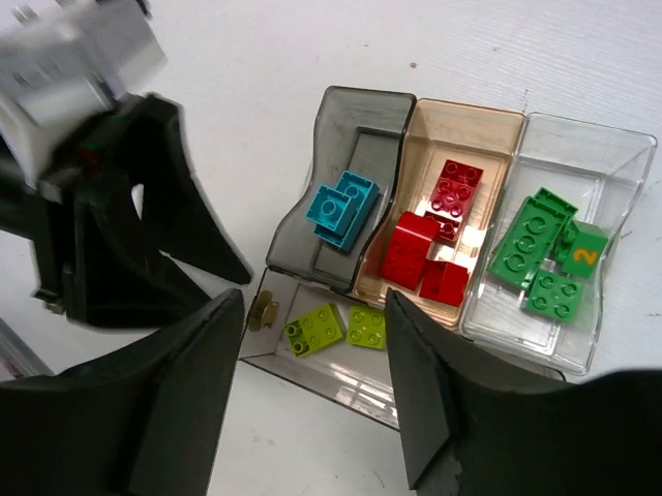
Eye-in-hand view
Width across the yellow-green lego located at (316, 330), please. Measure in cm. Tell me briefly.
The breadth of the yellow-green lego located at (316, 330) is about 3.2 centimeters.

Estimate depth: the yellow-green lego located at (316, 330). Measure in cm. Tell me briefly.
From the lens, the yellow-green lego located at (316, 330) is about 35.1 centimeters away.

